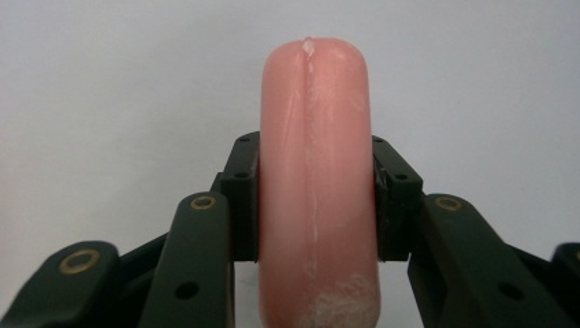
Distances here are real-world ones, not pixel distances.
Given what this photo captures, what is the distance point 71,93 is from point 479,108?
222mm

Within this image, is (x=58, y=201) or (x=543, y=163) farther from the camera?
(x=543, y=163)

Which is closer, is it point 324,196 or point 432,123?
point 324,196

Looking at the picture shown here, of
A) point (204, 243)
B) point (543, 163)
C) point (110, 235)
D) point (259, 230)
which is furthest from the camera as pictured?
point (543, 163)

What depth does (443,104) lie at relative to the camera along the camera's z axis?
16.6 cm

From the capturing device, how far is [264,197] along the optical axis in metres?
0.08

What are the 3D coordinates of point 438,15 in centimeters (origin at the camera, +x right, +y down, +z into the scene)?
(9.1, -9.1, 18.0)

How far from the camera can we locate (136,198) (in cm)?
14.3

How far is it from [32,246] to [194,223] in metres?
0.12

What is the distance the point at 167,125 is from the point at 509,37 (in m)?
0.21

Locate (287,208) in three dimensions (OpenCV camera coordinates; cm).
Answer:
(-0.1, 1.1, 7.6)

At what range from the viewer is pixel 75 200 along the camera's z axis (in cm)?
14.1

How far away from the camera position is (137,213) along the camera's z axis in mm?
142

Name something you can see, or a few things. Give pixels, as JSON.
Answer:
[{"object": "pink sausage", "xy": [315, 170]}]

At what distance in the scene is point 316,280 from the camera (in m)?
0.07

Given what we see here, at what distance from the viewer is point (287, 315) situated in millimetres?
72

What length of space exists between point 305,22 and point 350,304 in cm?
15.5

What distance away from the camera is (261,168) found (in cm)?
8.6
